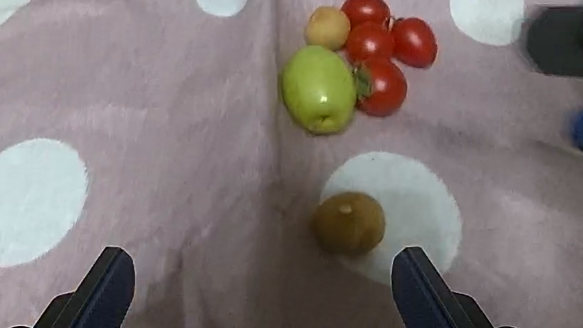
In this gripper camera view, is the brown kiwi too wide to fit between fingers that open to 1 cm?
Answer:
Yes.
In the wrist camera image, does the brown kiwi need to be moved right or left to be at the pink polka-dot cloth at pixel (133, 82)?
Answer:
Left.
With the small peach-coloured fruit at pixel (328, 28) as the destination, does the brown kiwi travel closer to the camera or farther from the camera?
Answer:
Farther.
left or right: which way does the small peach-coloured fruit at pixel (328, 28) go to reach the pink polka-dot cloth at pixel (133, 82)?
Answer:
Left.
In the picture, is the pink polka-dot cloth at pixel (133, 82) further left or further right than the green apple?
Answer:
Left.
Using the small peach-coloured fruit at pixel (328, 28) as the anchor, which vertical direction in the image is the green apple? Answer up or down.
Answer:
Down.
